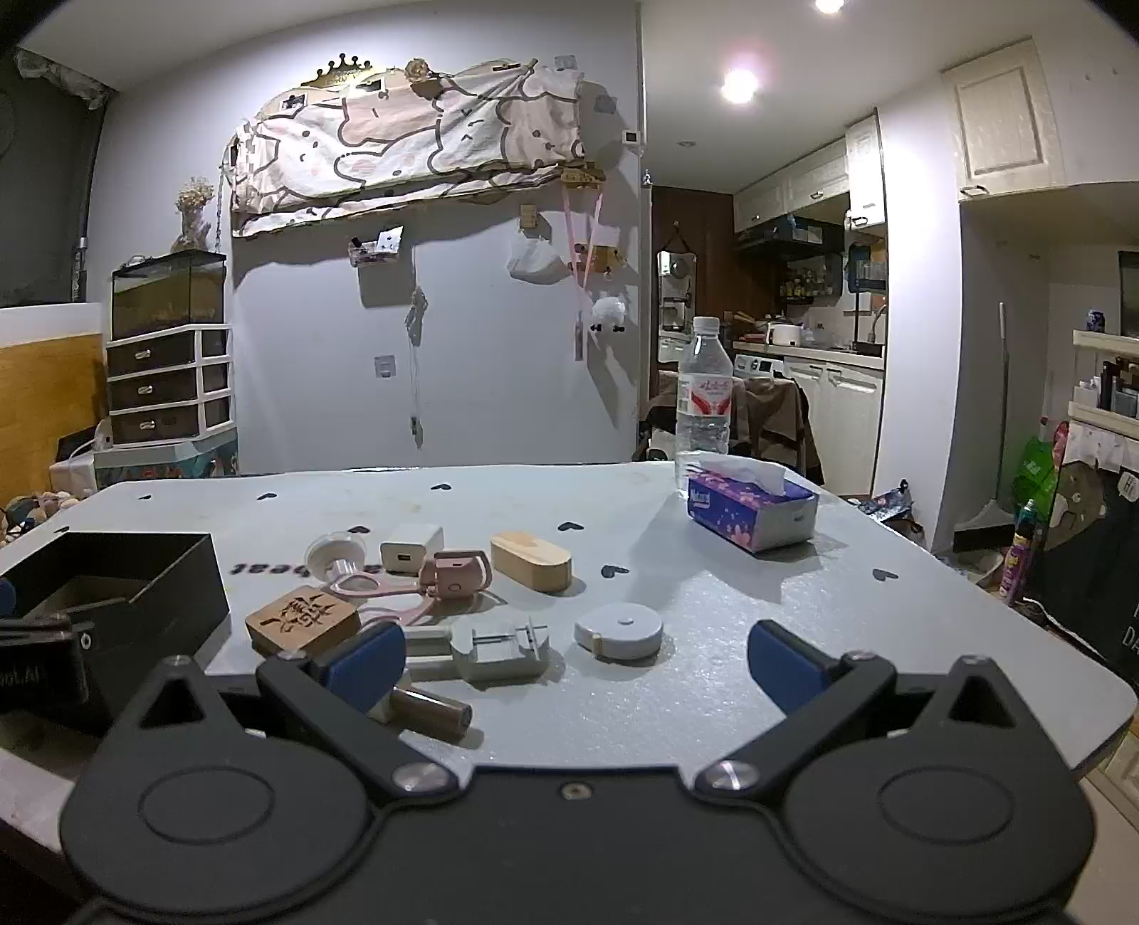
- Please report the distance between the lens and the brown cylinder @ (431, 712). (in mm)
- 259 mm
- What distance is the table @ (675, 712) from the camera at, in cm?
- 27.9 cm
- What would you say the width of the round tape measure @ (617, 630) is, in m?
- 0.059 m
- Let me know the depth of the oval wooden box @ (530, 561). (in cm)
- 42.2 cm
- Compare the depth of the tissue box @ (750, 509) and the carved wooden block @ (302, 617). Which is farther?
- the tissue box
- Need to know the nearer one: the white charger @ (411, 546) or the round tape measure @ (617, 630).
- the round tape measure
